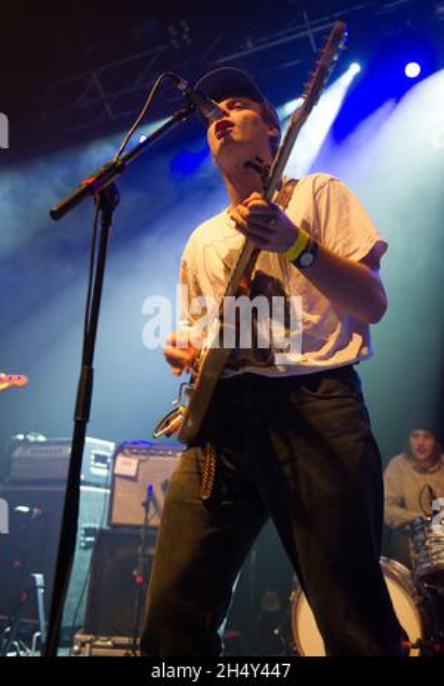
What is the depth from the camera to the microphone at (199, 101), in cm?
265.6
